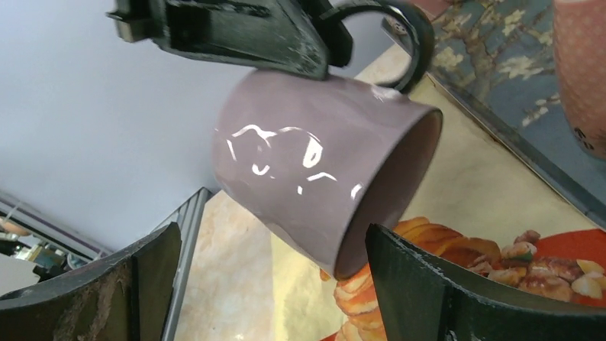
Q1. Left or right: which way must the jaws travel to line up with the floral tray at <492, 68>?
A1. Pretty sure it's right.

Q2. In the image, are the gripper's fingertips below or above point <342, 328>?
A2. In the image, the gripper's fingertips are above point <342, 328>.

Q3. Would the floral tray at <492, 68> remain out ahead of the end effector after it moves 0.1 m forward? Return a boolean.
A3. True

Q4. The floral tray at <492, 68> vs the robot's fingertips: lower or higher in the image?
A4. In the image, the floral tray at <492, 68> appears higher than the robot's fingertips.

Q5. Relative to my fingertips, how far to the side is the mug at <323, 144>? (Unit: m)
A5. About 0.019 m right, I think.

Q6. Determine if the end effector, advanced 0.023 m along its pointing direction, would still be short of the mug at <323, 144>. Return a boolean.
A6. False

